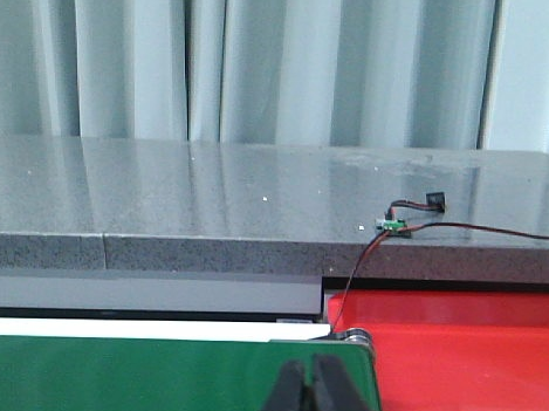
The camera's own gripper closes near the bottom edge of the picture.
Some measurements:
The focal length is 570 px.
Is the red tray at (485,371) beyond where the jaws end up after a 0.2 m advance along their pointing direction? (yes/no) yes
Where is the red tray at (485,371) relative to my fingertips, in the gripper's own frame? right by 0.158 m, down by 0.221 m and forward by 0.357 m
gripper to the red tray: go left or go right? right
